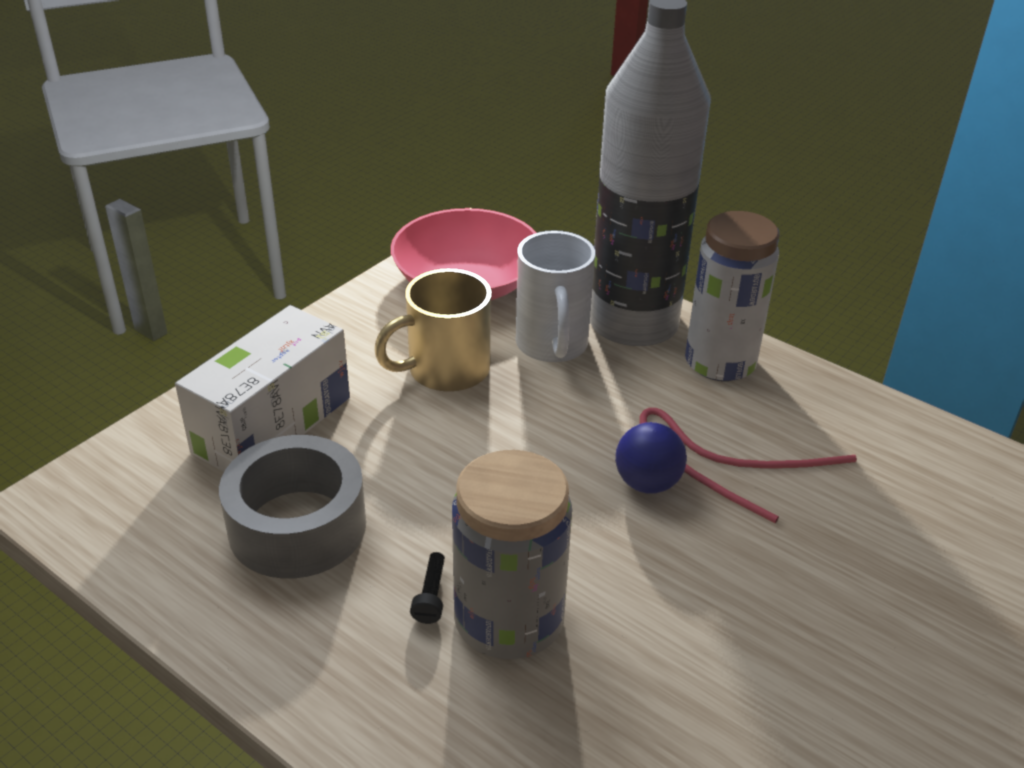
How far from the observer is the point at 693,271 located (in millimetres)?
2849

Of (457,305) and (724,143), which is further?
(724,143)

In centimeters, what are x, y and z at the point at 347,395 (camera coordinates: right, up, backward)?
(-14.4, -1.0, -98.4)

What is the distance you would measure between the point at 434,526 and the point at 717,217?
0.358m

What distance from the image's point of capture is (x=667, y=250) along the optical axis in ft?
3.262

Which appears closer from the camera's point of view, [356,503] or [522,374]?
[356,503]

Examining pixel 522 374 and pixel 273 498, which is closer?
pixel 273 498

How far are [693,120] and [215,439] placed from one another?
0.466 metres

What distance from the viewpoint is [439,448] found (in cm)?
94.1

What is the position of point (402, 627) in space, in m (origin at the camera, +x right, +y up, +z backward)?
(-0.078, -0.173, -0.795)

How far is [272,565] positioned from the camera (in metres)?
0.820

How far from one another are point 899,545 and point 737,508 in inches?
4.93

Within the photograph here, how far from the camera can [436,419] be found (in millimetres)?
970

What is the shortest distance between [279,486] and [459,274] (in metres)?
0.254

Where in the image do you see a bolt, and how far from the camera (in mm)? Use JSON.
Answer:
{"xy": [429, 598], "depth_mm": 787}

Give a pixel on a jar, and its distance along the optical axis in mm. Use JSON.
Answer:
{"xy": [510, 553], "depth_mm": 701}

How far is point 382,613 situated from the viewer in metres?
0.804

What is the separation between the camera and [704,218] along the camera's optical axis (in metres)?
3.054

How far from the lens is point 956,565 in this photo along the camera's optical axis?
0.850 m
